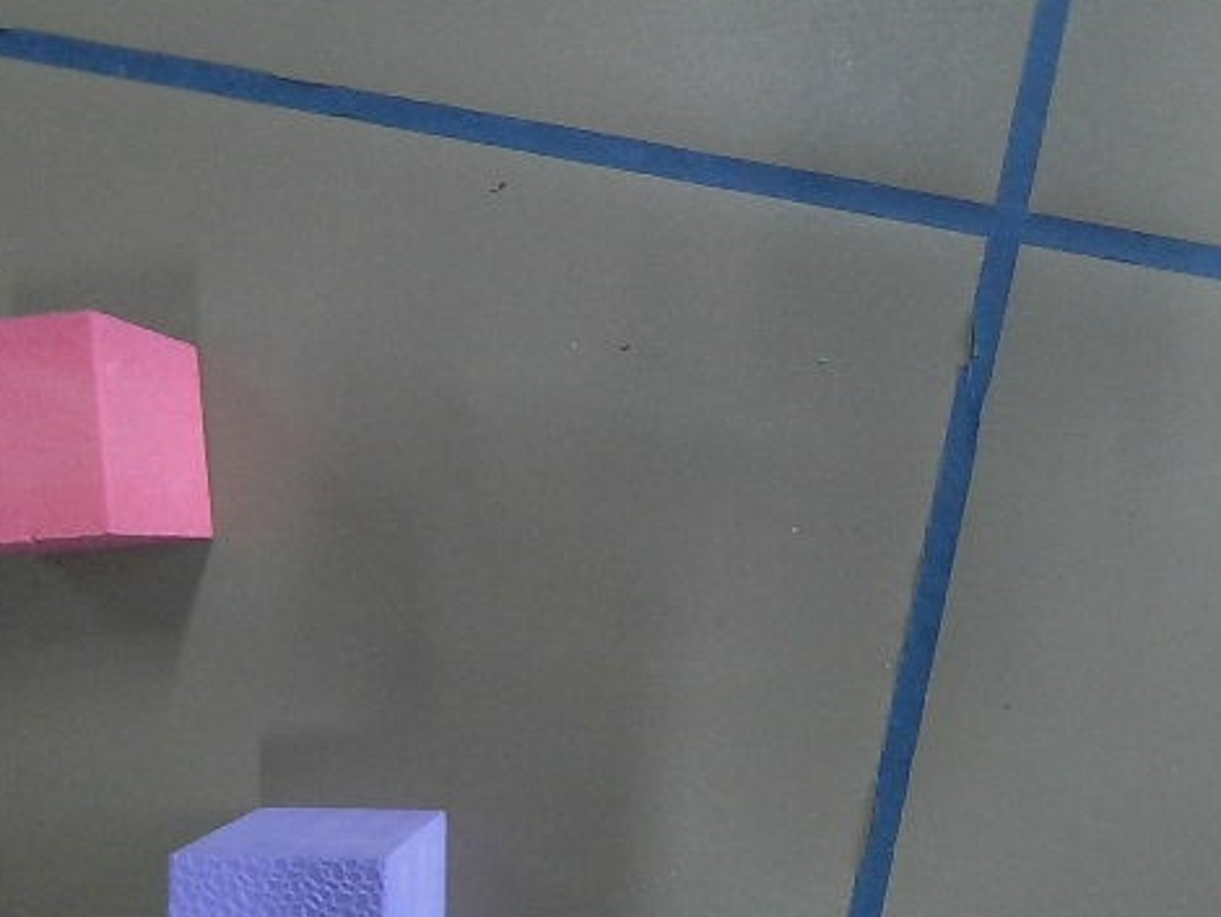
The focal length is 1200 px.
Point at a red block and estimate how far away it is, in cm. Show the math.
Pixel: (53, 429)
Edge pixels: (43, 314), (54, 543)
Size in pixels = sqrt((54 - 43)**2 + (543 - 314)**2) = 229 px
Physical size ~ 6.3 cm
Distance from the camera = focal length * physical size / size in pixels = 1200 * 6.3 / 229 = 33.0 cm
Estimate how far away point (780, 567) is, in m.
0.377
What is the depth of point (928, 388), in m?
0.375
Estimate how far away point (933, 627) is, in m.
0.374
